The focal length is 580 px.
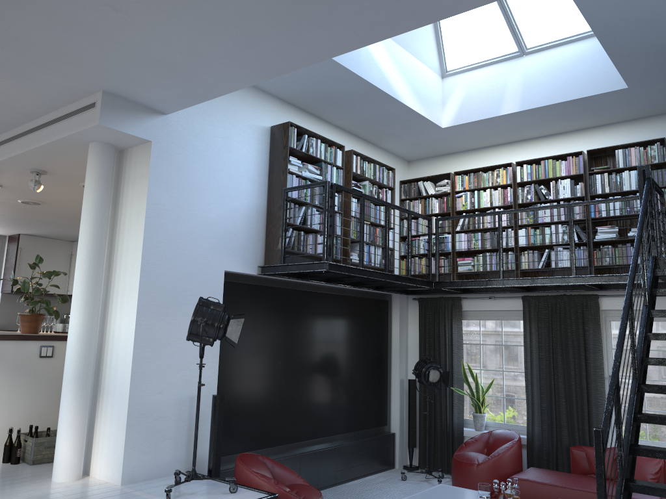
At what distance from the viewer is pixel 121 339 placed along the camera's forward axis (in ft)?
16.8

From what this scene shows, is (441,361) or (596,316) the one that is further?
(441,361)

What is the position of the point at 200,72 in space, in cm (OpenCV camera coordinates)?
(-105, -123, 459)

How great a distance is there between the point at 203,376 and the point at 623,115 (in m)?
5.73

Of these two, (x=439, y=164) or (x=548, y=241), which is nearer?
(x=548, y=241)

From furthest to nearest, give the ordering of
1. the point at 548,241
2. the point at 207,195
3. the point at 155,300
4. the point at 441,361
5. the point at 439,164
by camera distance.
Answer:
the point at 439,164
the point at 441,361
the point at 548,241
the point at 207,195
the point at 155,300

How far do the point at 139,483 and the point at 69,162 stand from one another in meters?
3.31

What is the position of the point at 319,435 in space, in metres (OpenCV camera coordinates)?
(-0.17, 2.53, 6.97)

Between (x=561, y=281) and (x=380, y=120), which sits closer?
(x=561, y=281)

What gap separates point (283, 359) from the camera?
6.61 meters

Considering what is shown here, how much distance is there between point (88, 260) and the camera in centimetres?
520

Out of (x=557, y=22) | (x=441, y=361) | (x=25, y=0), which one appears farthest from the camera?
(x=441, y=361)

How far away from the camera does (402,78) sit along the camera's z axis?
6852 millimetres

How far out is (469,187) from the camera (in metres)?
8.06

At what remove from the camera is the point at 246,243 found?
20.2 feet

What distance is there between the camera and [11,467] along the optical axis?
209 inches

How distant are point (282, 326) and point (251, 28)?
12.2ft

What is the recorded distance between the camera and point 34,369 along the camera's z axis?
5.93 metres

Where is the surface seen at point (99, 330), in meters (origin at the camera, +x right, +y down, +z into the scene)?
(-2.18, 0.97, 5.37)

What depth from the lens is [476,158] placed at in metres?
8.37

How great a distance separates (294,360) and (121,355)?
2.24m

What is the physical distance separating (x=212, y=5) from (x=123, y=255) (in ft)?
8.64

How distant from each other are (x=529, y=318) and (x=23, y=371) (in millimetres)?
5891
